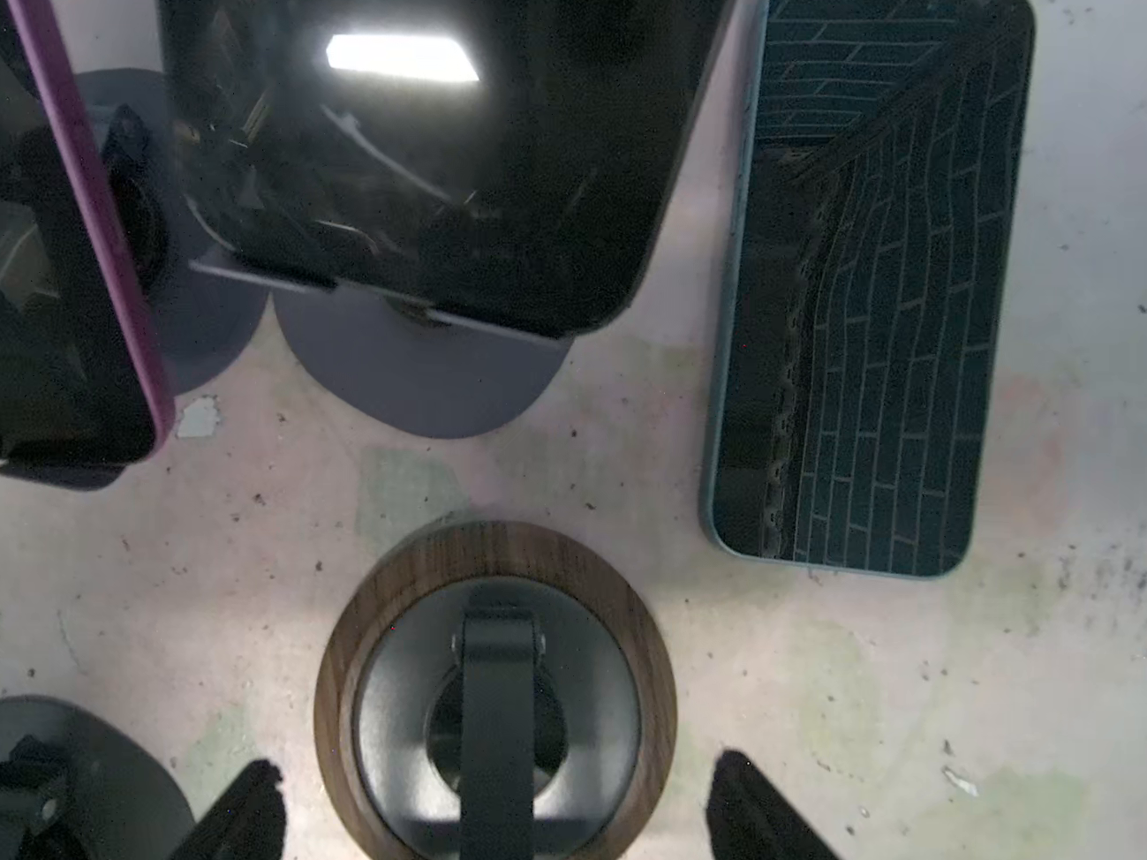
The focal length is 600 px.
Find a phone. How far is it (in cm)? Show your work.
Pixel: (894, 55)
Edge pixels: (729, 251), (1002, 283)
Apparent size = √((1002 - 729)² + (283 - 251)²) = 275 px
Actual size ≈ 7.3 cm
Distance = focal length × actual size / apparent size = 600 × 7.3 / 275 = 15.9 cm
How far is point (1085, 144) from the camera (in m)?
0.167
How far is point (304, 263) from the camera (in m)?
0.092
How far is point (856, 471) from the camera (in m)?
0.159
